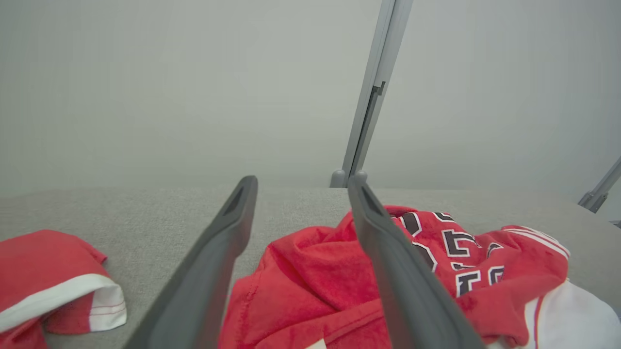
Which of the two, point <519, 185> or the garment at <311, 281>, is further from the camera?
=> point <519, 185>
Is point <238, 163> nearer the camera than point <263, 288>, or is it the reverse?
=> point <263, 288>
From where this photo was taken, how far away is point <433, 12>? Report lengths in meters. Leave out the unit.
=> 0.514
